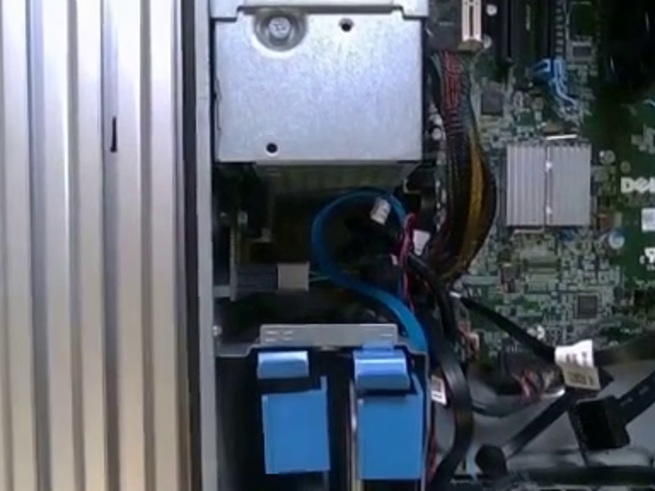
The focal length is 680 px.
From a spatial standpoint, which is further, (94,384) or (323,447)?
(94,384)

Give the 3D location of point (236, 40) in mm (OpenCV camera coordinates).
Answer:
(-27, -61, 207)

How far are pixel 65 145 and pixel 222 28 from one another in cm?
19.8

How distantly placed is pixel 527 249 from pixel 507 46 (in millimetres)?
103

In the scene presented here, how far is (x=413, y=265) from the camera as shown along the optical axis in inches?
10.67

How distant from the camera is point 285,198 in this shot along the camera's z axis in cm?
28.6

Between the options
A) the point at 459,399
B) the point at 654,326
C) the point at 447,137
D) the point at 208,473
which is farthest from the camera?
the point at 654,326

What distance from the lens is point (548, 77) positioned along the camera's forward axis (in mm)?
346

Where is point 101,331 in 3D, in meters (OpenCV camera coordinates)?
(-0.124, 0.047, 0.367)

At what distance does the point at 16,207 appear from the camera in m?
0.369

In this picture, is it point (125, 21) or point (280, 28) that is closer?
point (280, 28)

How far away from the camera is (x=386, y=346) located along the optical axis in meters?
0.213

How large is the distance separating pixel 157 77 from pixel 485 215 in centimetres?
19.8

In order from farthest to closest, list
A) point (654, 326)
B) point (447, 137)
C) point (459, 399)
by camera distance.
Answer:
point (654, 326) > point (447, 137) > point (459, 399)

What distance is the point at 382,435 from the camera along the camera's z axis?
207 mm

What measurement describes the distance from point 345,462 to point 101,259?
207mm

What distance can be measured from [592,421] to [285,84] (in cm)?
13.2

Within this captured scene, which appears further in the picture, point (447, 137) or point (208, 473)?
point (447, 137)

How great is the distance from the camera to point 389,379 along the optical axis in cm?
20.3

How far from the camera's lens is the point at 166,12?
375 mm

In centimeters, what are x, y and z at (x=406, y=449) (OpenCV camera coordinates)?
(2.5, 6.4, 20.7)

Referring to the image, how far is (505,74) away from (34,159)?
254 millimetres

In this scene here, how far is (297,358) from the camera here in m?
0.211
